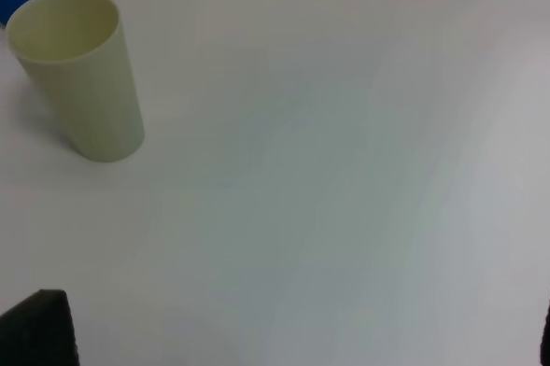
### The paper cup near (x=95, y=95): still ahead of the fingertips after they advance 0.5 meters in the direction they face? Yes or no?
No.

### The pale green cup near (x=79, y=76): still ahead of the fingertips after they advance 0.5 meters in the direction they face? Yes or no?
No.

### Which side of the fingers is the paper cup near (x=95, y=95) on, and how far over?
0.133 meters left.

